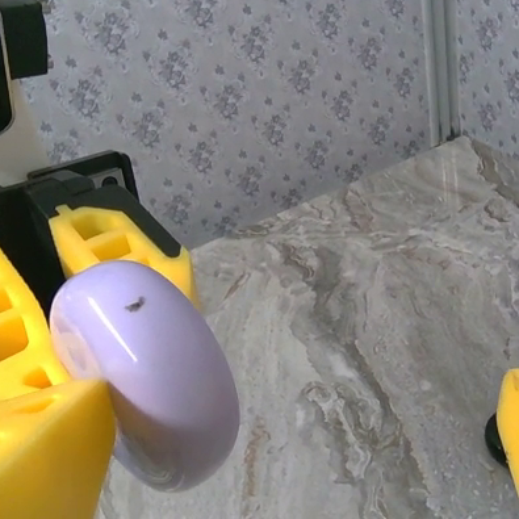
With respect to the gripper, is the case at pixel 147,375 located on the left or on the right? left
